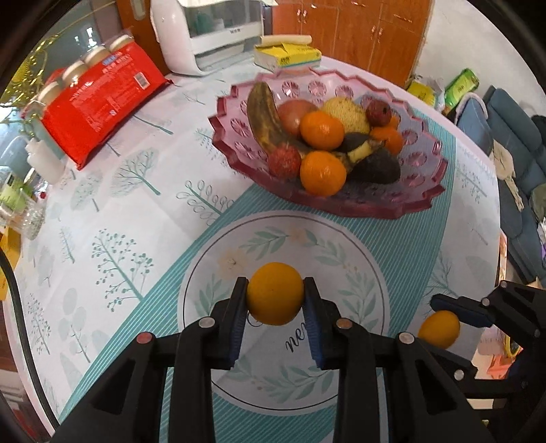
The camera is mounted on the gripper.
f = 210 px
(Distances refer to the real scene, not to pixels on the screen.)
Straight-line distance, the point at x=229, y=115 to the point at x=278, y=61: eleven inches.
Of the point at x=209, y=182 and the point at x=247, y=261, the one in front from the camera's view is the point at x=247, y=261.
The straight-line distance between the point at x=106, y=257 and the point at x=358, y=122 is fourteen inches.
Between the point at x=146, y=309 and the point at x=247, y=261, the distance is five inches.
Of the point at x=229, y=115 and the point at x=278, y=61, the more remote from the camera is the point at x=278, y=61.
